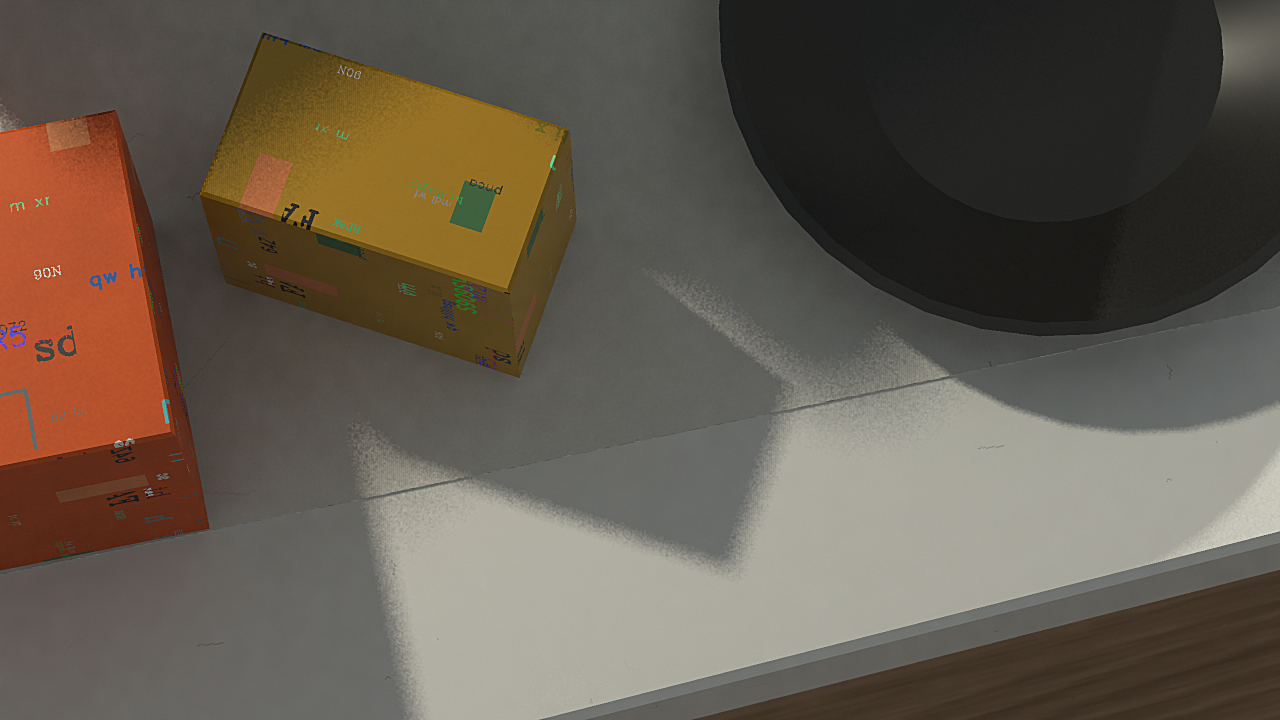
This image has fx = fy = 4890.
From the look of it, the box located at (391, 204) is 99.1 centimetres from the camera.
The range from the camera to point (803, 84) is 104.7 centimetres.
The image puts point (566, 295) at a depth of 104.7 centimetres.
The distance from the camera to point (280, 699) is 102.2 centimetres.
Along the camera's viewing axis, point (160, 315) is 100.2 centimetres out.
